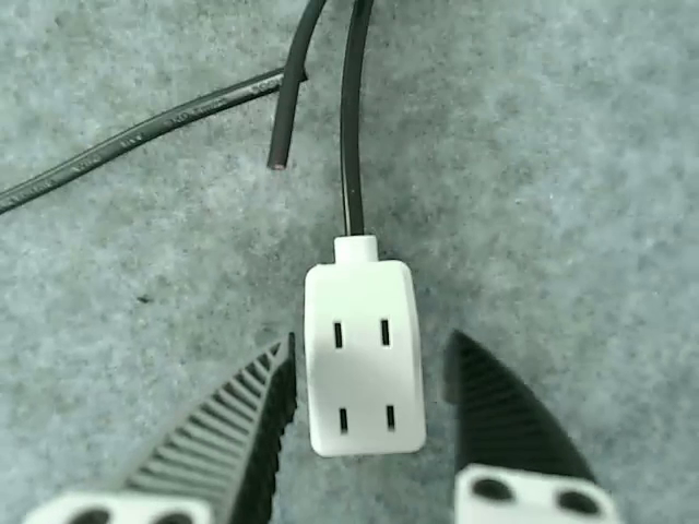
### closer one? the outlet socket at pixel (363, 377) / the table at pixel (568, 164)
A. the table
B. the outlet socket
B

